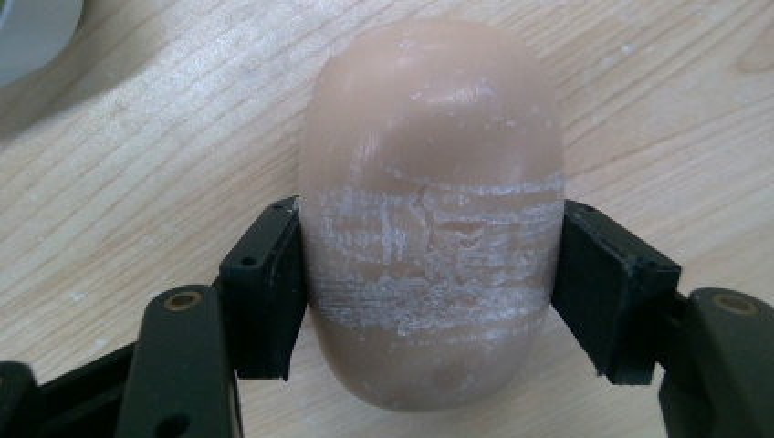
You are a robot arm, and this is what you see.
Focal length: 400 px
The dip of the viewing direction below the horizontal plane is 73 deg.
